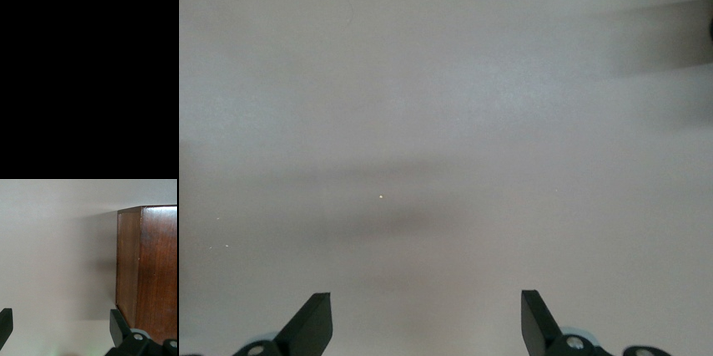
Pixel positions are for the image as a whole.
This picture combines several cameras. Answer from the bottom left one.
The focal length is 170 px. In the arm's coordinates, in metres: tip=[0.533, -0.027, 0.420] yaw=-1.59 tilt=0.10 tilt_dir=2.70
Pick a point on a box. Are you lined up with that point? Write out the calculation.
Box: at (164, 274)
Spot straight below the gripper: (73, 251)
Offset right in the picture: about 0.216 m
Offset up in the picture: about -0.025 m
Picture right, in the arm's axes = (cos(yaw), sin(yaw)) = (cos(-1.59), sin(-1.59)) = (-0.019, -1.000)
Picture up, in the arm's axes = (-sin(yaw), cos(yaw)) = (1.000, -0.019)
Move = offset right * picture right + offset up * picture up = 0.216 * (-0.019, -1.000) + (-0.025) * (1.000, -0.019) = (-0.029, -0.216) m
Target = tip + move = (0.533, -0.027) + (-0.029, -0.216) = (0.504, -0.243) m
Length of the move = sqrt((-0.029)^2 + (-0.216)^2) = 0.218 m
Lined up (within 0.02 m)? 0.218 >= 0.02, so no
